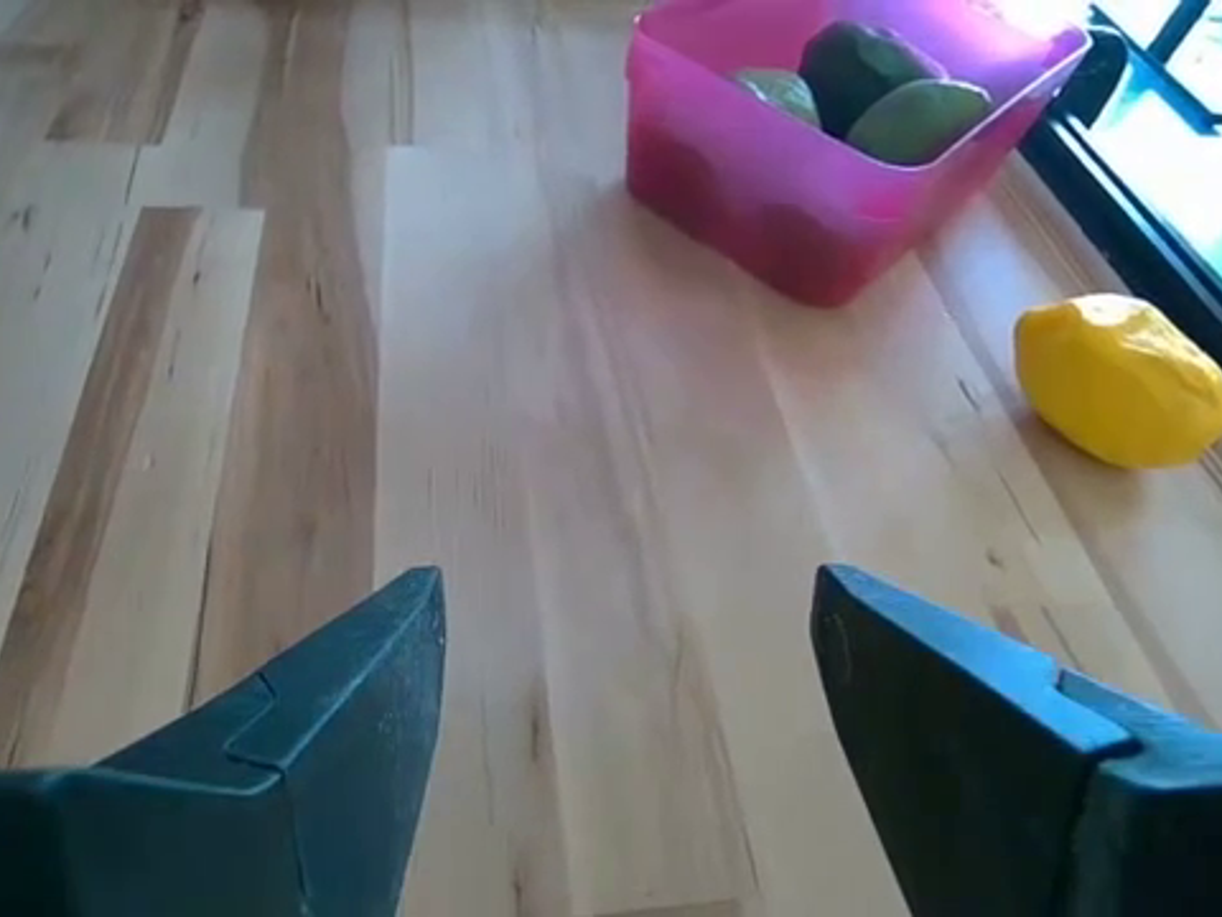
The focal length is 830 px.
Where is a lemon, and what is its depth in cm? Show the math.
Location: (1131, 393)
Opposite edges: (1039, 308), (1199, 454)
Size in pixels = sqrt((1199 - 1039)^2 + (454 - 308)^2) = 217 px
Real size: about 6.7 cm
Distance = focal length * real size / size in pixels = 830 * 6.7 / 217 = 25.6 cm
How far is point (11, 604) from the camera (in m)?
0.204
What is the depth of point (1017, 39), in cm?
37.4
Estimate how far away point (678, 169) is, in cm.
32.3
